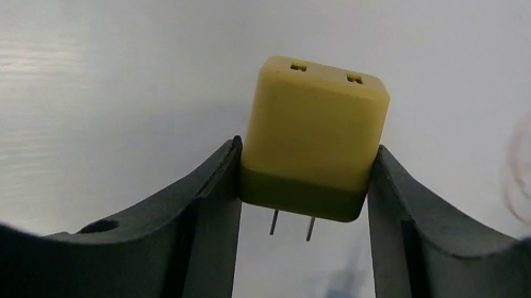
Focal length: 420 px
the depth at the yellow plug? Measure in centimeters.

The yellow plug has a depth from the camera of 12.2 centimeters.

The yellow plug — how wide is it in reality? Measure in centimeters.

A gripper closing on the yellow plug needs an opening of about 3.9 centimeters.

